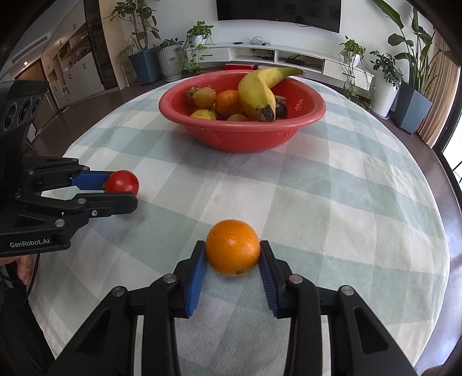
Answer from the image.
The scene depth at the orange at pixel (231, 242) is 10 cm.
The distance between the lens and the bowl is 19 cm.
The orange at pixel (231, 242) has a width of 3 cm.
From where the picture was taken, the tomato at pixel (122, 180) is about 13 cm away.
